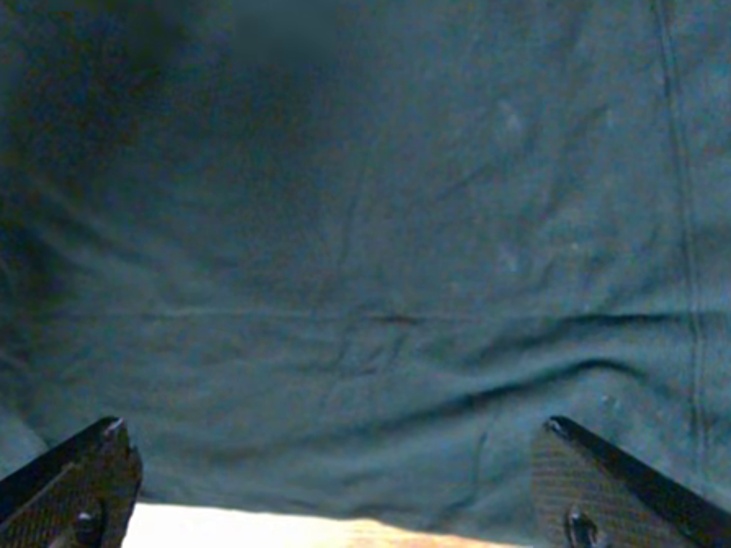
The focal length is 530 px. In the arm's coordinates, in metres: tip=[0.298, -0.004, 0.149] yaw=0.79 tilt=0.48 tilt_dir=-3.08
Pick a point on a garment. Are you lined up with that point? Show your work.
Garment: at (331, 213)
Where the gripper would land: (460, 293)
Offset right in the image ≈ -0.063 m
Offset up in the image ≈ 0.035 m
Image right, in the arm's axes = (cos(yaw), sin(yaw)) = (cos(0.79), sin(0.79)) = (0.704, 0.710)
Image up, in the arm's axes = (-sin(yaw), cos(yaw)) = (-0.710, 0.704)
Move = offset right · image right + offset up · image up = -0.063 · (0.704, 0.710) + 0.035 · (-0.710, 0.704) = (-0.069, -0.020) m
Goal = tip + move = (0.298, -0.004) + (-0.069, -0.020) = (0.229, -0.024) m
Length of the move = √((-0.069)² + (-0.020)²) = 0.072 m
Lined up (within 0.02 m)? 0.072 ≥ 0.02, so no
